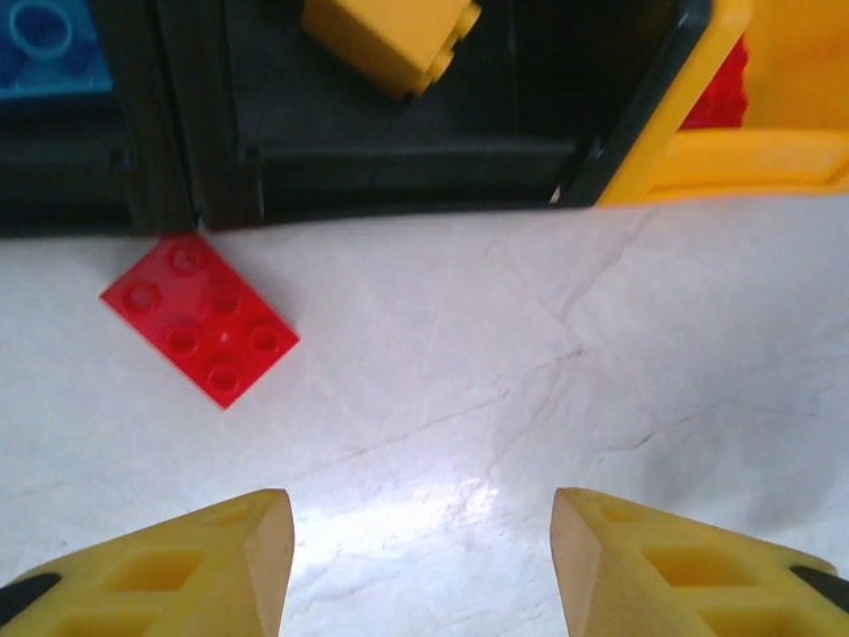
Should the camera pan left to bring the yellow-orange bin near (743, 153) to the centre of the shot?
1: no 2: yes
Answer: 1
If a detector's box for the yellow lego near (391, 40) landed squarely on the blue lego near (47, 47), is the box displaced to the right or left of where it belongs?
1: right 2: left
Answer: 2
If this photo were rotated 90 degrees counterclockwise, would the yellow lego near (391, 40) be below or above the flat red lego near (199, 319)?
1: above 2: below
Answer: 1
If rows were numbered upward starting from the bottom edge, which of the flat red lego near (199, 319) or the yellow lego near (391, 40) would be in a higher-numbered row?
1: the flat red lego 2: the yellow lego
Answer: 2
If you cut the picture in two and binned the half with the blue lego near (47, 47), which half, right or left, did you bin?
1: left 2: right
Answer: 1
Sliding the yellow-orange bin near (743, 153) straight sideways out of the frame, which way is the shorter trip, right or left?
1: right 2: left
Answer: 1
